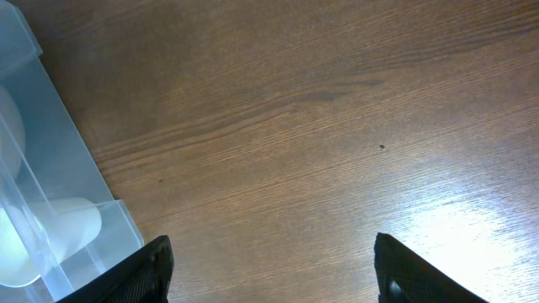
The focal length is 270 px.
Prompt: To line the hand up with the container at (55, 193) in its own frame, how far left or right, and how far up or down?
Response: The alignment correction needed for the container at (55, 193) in the end effector's frame is 27.2 centimetres to the left and 12.2 centimetres down.

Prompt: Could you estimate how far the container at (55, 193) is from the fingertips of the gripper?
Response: The gap from the gripper tips to the container is around 37.0 centimetres.

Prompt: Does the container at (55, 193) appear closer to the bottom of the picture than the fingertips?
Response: No.

